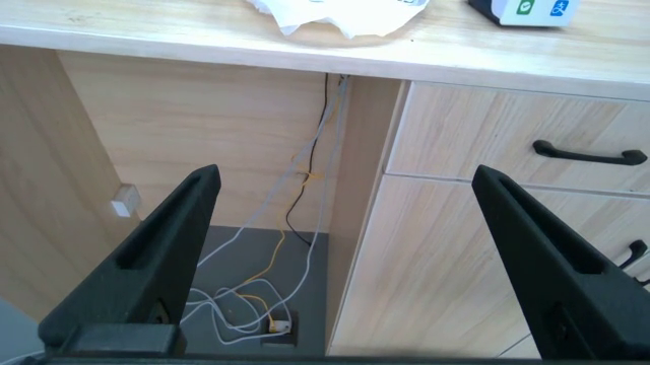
Please report the distance between the lens and the point at x=151, y=184. Answer in cm.
Answer:
119.0
Tell me by how much the point at x=538, y=106 is farther from the camera than the point at x=188, y=195. Answer in cm.
Answer:
24.4
the depth at the point at x=26, y=324, in cm?
Answer:
86.8
Estimate the camera's range to the point at x=274, y=345. Answer in cm.
Answer:
107.7
What is the distance between the camera and the point at x=221, y=311, in cm?
Answer:
113.2
Quick check: how far is the point at x=151, y=184 from the point at x=538, y=106, in cm?
Answer:
117.6
What's the distance to the point at x=354, y=23 from the camera position, in cm?
Answer:
33.2
What distance separates the point at x=26, y=324 from the point at x=188, y=195, in cm?
Answer:
109.0
